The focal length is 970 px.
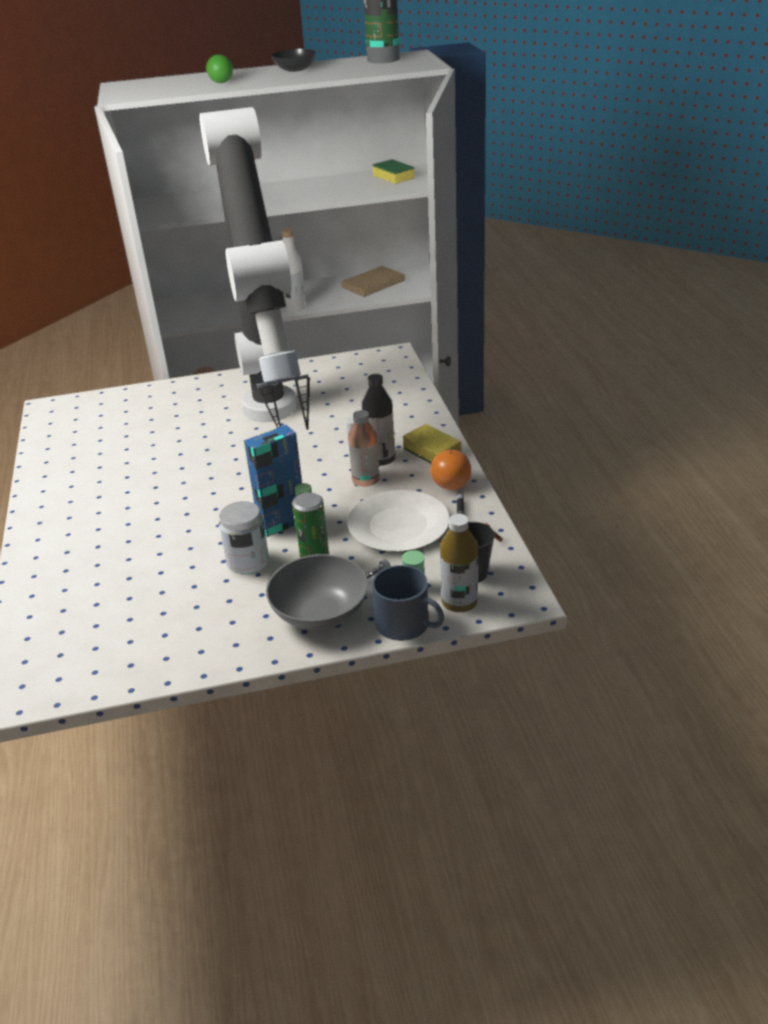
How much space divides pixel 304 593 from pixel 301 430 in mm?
553

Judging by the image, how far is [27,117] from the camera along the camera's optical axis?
3970mm

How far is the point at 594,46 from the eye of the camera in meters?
4.411

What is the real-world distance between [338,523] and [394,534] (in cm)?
11.5

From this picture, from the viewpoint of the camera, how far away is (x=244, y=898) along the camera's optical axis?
1.996 meters

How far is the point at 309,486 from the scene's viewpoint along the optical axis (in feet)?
5.731

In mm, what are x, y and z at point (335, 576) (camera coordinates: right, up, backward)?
(-83, -110, -1659)

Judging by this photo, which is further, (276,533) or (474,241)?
(474,241)

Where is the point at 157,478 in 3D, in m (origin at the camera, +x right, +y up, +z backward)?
(-0.462, 0.068, -1.981)

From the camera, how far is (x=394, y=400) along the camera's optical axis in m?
2.188

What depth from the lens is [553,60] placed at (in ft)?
14.917

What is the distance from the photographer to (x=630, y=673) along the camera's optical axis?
8.024 feet

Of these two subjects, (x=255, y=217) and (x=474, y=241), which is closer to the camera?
(x=255, y=217)

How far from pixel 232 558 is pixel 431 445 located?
1.638 feet

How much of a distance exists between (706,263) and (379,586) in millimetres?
3543

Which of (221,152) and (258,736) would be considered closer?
(221,152)

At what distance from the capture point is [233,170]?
1779 mm
